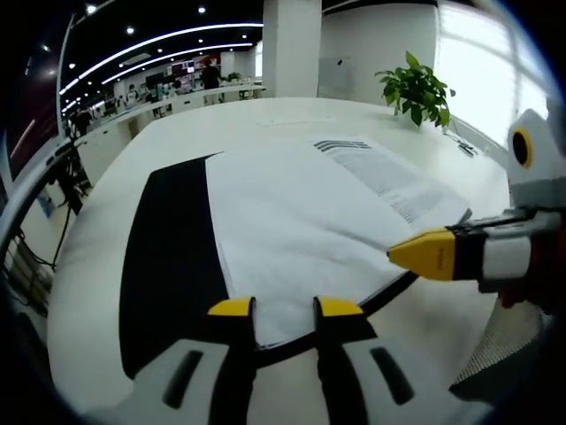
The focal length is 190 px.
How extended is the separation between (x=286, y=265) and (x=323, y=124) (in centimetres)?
44.7

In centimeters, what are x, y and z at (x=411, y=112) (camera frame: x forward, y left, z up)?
(58.1, -54.8, 43.3)

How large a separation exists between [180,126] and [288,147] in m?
0.450

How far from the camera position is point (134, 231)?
16.7cm

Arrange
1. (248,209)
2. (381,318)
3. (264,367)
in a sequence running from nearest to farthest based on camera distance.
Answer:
(264,367) → (381,318) → (248,209)

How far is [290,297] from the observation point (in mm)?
123

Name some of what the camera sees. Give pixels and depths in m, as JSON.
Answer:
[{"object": "potted plant", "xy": [416, 88], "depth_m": 0.526}]

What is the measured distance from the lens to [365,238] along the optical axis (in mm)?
159

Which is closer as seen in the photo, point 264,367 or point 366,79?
point 264,367

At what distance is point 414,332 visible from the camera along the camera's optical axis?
9.5cm

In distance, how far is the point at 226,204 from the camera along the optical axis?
20.0cm

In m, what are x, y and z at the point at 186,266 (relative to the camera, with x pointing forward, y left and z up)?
(0.141, 0.086, -0.047)

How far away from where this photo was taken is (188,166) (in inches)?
10.95

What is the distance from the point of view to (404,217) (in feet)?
0.583

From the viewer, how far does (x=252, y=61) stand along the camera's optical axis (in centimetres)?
511.3

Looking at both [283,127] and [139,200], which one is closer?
[139,200]

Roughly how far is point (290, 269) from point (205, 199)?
135mm

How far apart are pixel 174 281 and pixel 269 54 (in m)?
3.139
